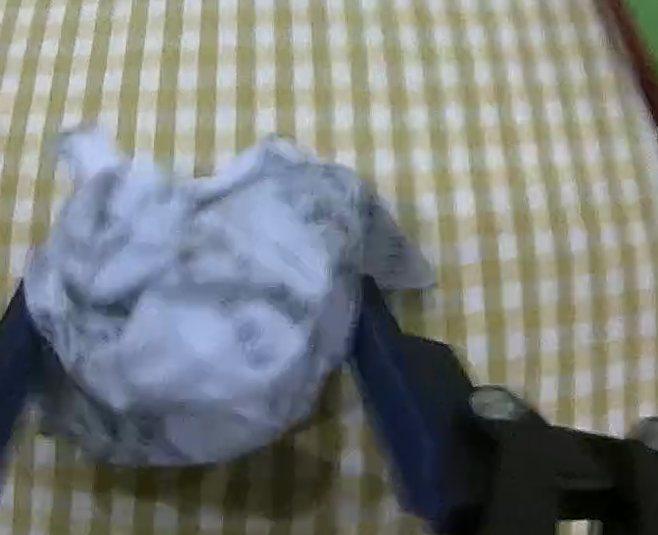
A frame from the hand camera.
Operator: Which lies at a shorter distance from the camera: pixel column 95, row 324 or pixel column 390, row 517? Reply in plain English.
Robot: Closer: pixel column 95, row 324
Operator: closer one? pixel column 399, row 147 / pixel column 225, row 262
Reply in plain English.
Robot: I'd say pixel column 225, row 262.
Operator: What's the depth to pixel column 32, row 356 in m? Reply in plain English.
Robot: That's 0.097 metres.
Operator: Guess how far pixel column 335, row 526 is from the lens. Measure in m. Reply in plain English.
Robot: I'd say 0.132 metres.
Operator: Depth to pixel column 188, row 353, please. Measure in m. Reply in plain English.
Robot: Maybe 0.091 metres.
Operator: Measure the straight-line distance from pixel column 95, row 324 to pixel column 225, row 262. Measure in m. Reply in plain English.
Robot: About 0.024 metres, straight-line.
